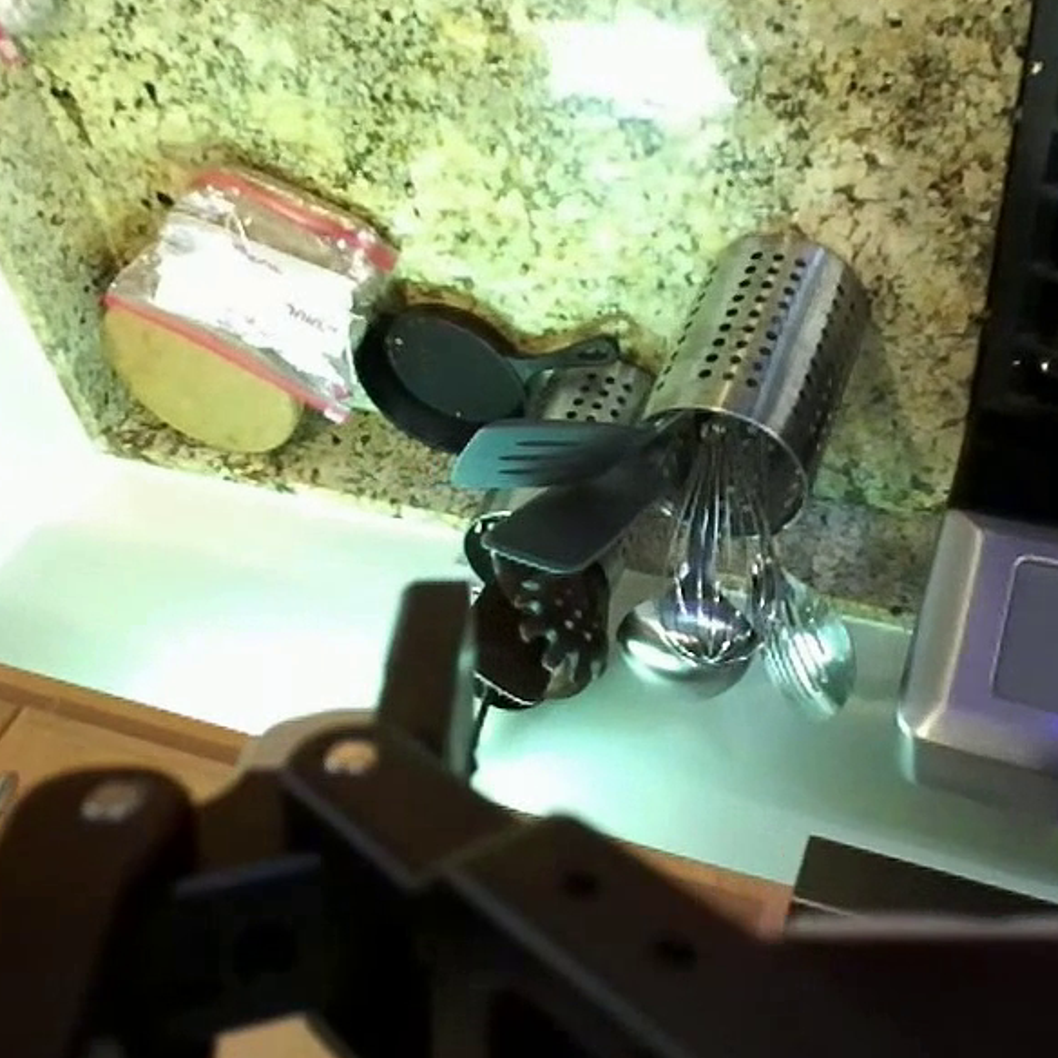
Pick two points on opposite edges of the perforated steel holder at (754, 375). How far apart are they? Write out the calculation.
Actual size ~ 11.0 cm
Edge pixels: (687, 328), (836, 404)
Size in pixels = sqrt((836 - 687)**2 + (404 - 328)**2) = 167 px
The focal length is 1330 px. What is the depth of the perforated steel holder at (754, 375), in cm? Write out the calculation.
Distance from the camera = focal length * actual size / size in pixels = 1330 * 11.0 / 167 = 87.6 cm
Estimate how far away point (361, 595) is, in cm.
112.2
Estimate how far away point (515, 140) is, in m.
0.94
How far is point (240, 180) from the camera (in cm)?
104.7
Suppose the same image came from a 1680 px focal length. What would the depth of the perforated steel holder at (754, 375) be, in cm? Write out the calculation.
Distance from the camera = focal length * actual size / size in pixels = 1680 * 11.0 / 167 = 110.7 cm
